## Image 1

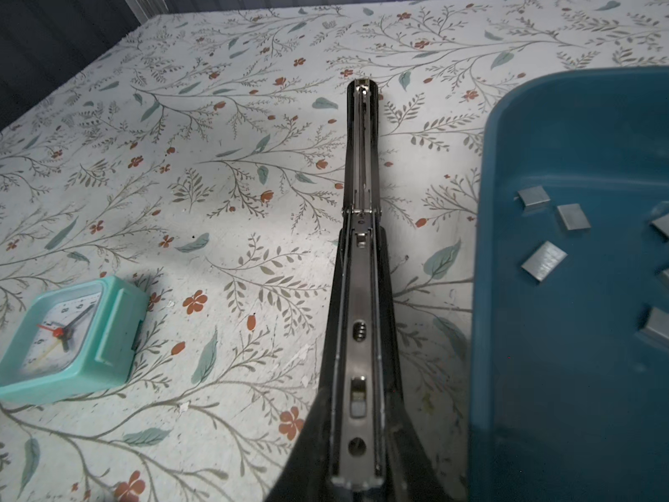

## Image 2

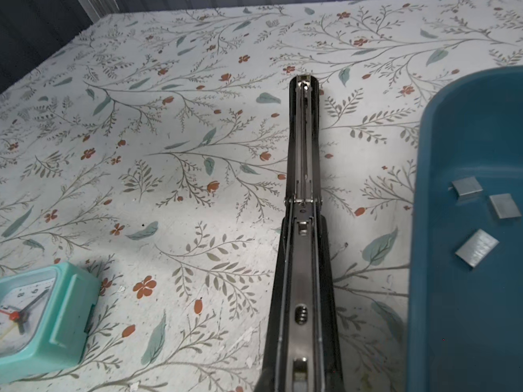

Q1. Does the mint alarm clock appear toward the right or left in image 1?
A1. left

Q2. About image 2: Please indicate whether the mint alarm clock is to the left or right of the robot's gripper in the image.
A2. left

